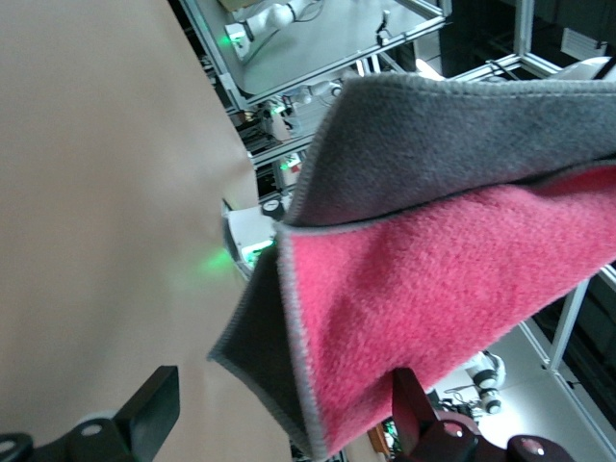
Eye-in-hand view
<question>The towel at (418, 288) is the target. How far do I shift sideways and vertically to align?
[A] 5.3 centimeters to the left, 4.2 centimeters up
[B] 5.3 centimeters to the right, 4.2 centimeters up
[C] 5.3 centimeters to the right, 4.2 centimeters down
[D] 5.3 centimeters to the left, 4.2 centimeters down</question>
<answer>[B] 5.3 centimeters to the right, 4.2 centimeters up</answer>
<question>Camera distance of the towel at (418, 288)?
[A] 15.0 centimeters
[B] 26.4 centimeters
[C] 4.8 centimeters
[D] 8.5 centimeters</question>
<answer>[A] 15.0 centimeters</answer>
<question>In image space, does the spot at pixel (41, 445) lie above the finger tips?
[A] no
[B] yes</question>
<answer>[A] no</answer>
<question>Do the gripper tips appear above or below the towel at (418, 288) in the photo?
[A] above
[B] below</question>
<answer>[B] below</answer>
